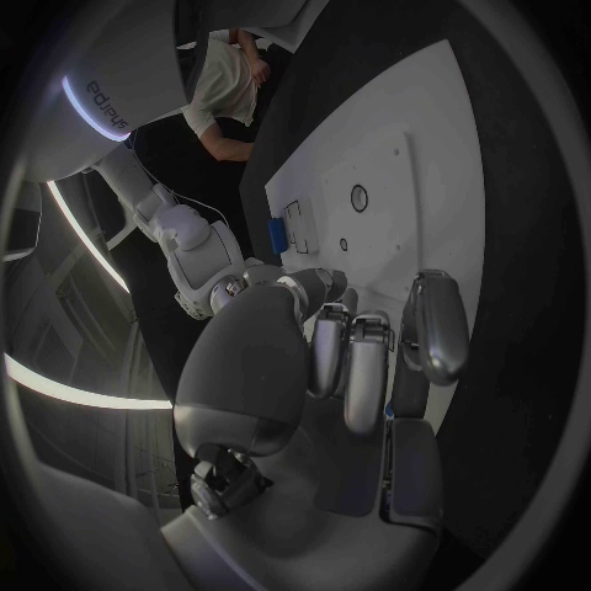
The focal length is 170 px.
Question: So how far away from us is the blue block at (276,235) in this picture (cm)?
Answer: approx. 32.1 centimetres

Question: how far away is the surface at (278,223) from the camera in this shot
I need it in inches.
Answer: approx. 12.4 inches

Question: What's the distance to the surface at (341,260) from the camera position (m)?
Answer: approx. 0.200 metres

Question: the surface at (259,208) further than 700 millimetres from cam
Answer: no

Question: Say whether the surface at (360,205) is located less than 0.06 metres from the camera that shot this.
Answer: no

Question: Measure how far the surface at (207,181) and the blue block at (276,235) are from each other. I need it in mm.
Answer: approx. 907 millimetres

